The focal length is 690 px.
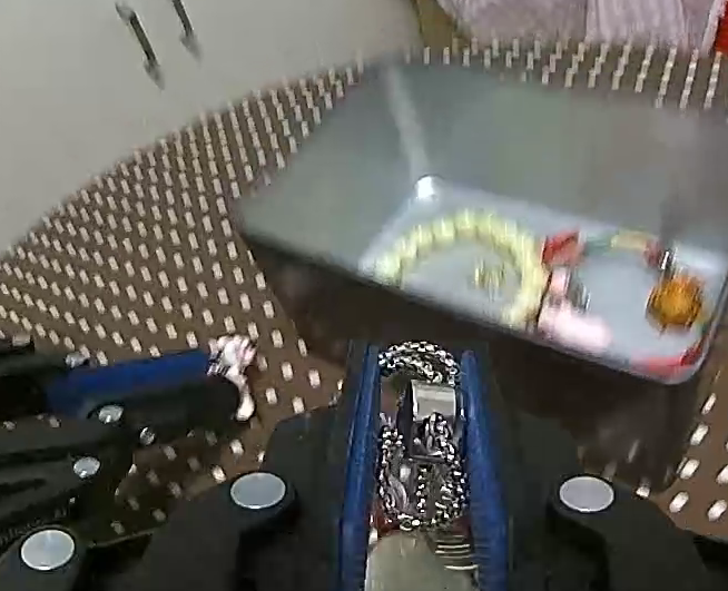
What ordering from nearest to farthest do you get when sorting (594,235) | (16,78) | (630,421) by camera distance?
(630,421) < (594,235) < (16,78)

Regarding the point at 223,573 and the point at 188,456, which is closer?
the point at 223,573

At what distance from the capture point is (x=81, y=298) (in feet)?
1.017

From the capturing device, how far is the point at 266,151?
34.4cm

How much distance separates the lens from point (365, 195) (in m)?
0.259

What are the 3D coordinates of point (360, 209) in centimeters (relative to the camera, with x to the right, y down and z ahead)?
(-0.2, -3.2, 25.8)

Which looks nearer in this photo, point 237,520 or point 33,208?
point 237,520

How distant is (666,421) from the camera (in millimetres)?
152

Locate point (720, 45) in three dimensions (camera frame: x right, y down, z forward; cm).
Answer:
(72.3, -49.1, 119.5)

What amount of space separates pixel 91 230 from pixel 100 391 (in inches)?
6.10

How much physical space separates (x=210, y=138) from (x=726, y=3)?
1.149 m

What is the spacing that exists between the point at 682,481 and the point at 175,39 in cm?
85.5

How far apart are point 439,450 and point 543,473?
0.032 metres

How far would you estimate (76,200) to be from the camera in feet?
1.197

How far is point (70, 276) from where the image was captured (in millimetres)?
322

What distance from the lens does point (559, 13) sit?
36.69 inches

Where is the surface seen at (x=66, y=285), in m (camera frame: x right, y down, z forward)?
(-0.147, -0.001, 0.319)

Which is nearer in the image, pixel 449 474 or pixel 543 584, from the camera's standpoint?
pixel 543 584

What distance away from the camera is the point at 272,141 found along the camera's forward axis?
0.347 metres

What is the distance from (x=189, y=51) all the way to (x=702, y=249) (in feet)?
2.676

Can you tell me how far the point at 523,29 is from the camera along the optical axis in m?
1.002

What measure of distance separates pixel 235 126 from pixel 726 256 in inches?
10.24

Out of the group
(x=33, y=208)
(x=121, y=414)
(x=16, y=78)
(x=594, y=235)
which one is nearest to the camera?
(x=121, y=414)
